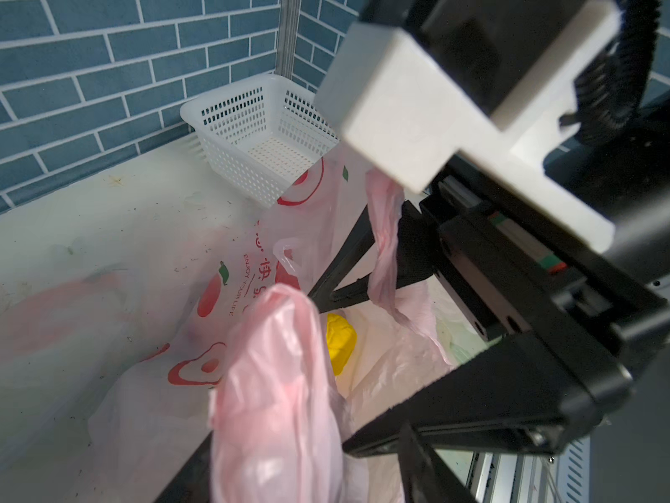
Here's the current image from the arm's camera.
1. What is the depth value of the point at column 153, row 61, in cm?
50 centimetres
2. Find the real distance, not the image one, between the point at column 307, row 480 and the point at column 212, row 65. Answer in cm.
72 centimetres
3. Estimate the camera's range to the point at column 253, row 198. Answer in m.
0.52 metres
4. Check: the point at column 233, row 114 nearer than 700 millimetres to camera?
yes
